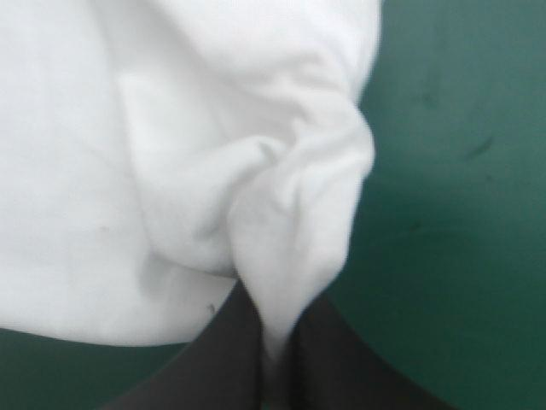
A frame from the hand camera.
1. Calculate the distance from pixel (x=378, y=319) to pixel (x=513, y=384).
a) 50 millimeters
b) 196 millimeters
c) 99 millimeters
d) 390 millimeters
a) 50 millimeters
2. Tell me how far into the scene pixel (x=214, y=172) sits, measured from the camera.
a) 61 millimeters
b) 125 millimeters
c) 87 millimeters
b) 125 millimeters
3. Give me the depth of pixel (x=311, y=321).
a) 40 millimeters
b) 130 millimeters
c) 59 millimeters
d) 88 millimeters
d) 88 millimeters
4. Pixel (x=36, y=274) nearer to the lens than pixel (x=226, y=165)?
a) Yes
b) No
b) No
